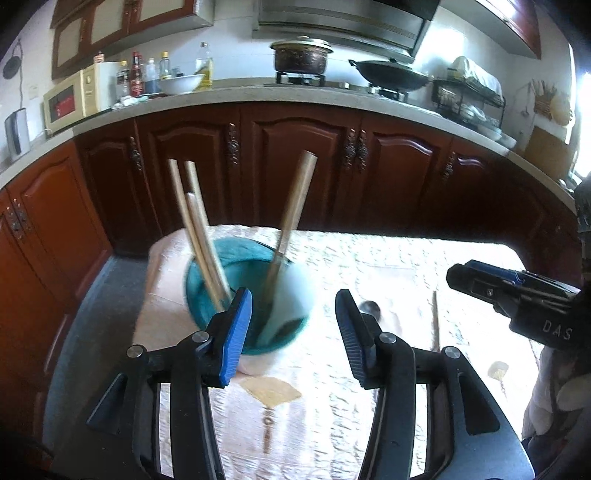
Estimate depth: the cup at x=236, y=273. Report lengths in cm. Use a full sentence.
Answer:
Relative to the camera, the cup at x=236, y=273 sits at a depth of 25.1 centimeters.
Estimate depth: pixel x=151, y=304. Report lengths in cm. Use a full sentence.
Answer:
Relative to the camera, pixel x=151, y=304 sits at a depth of 29.9 centimeters.
Estimate depth: pixel x=407, y=262. Report lengths in cm. Use a full sentence.
Answer:
Relative to the camera, pixel x=407, y=262 sits at a depth of 37.9 centimeters.
